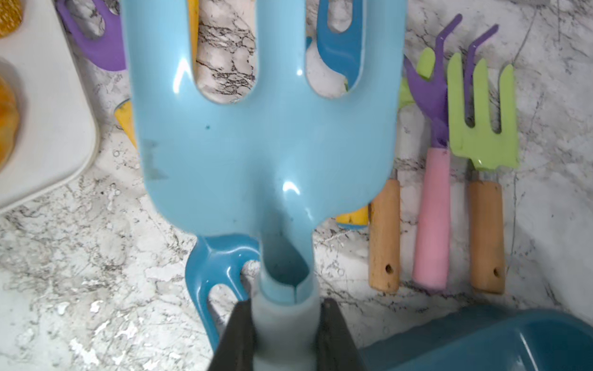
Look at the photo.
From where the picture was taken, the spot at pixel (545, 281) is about 29.0 cm away.
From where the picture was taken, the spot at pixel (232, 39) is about 28.0 cm away.
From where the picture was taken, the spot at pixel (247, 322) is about 8.1 cm away.
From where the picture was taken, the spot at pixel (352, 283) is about 27.7 cm away.
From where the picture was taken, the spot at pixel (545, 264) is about 29.1 cm away.
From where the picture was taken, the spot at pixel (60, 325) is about 25.5 cm away.
